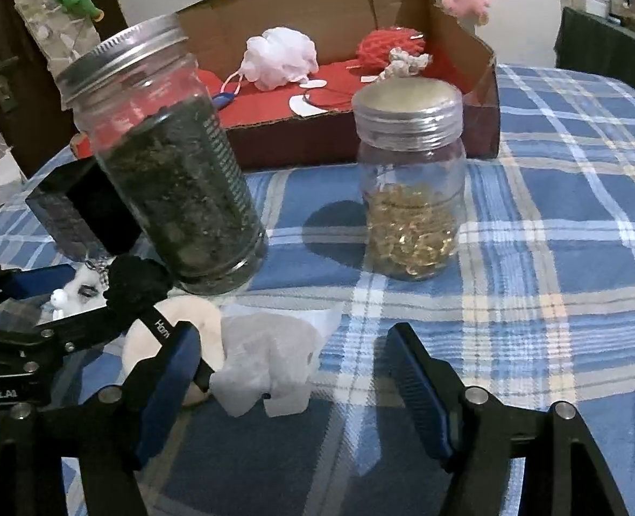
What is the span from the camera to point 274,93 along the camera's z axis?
1.130 feet

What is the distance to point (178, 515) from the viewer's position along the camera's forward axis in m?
0.088

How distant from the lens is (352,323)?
0.446ft

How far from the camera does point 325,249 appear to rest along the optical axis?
0.551ft

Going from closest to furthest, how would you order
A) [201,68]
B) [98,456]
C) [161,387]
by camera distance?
[98,456]
[161,387]
[201,68]

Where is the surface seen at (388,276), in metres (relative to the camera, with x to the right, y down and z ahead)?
(0.032, 0.009, 0.148)

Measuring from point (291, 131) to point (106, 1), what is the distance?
1.555 metres

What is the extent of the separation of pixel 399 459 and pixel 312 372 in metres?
0.048

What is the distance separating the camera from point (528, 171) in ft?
0.580

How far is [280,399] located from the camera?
117 mm

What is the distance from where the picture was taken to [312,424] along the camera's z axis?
10.9cm

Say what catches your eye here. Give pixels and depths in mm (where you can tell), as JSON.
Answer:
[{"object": "cardboard box", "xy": [482, 77], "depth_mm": 149}, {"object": "beige powder puff", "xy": [206, 326]}, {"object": "blue checked tablecloth", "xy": [590, 233]}, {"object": "white bath pouf", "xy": [281, 58], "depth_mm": 319}, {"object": "crumpled white cloth", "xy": [273, 362], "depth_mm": 121}]

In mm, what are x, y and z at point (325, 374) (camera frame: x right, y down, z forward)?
(3, 45, 122)

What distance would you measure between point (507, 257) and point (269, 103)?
28.2cm

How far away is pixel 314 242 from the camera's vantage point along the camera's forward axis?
17.4cm

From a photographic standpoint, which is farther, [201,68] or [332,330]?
[201,68]

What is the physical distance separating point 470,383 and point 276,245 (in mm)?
118

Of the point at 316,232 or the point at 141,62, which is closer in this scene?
the point at 141,62
